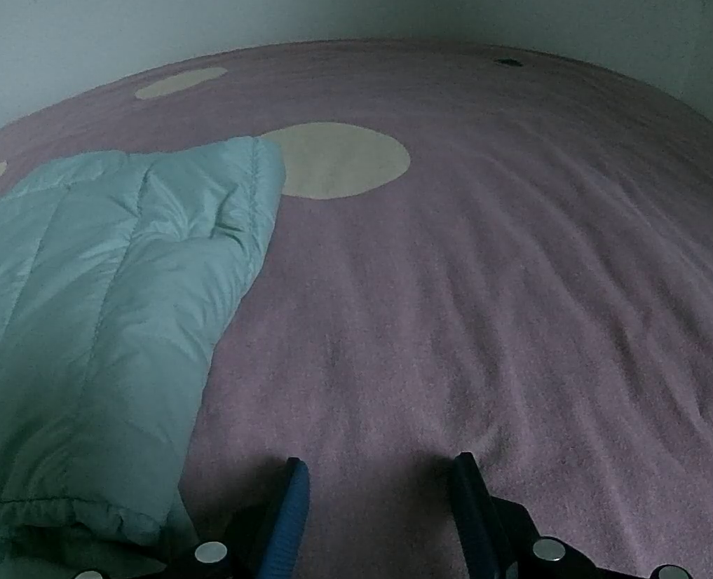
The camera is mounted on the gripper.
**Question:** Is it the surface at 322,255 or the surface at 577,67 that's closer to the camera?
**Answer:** the surface at 322,255

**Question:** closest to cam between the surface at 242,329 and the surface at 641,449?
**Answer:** the surface at 641,449

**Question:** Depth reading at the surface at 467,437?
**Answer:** 12.4 centimeters

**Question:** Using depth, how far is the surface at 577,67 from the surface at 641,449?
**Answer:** 64.6 centimeters

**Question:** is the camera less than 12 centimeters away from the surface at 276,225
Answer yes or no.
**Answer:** no

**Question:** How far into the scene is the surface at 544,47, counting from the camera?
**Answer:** 57.7 centimeters

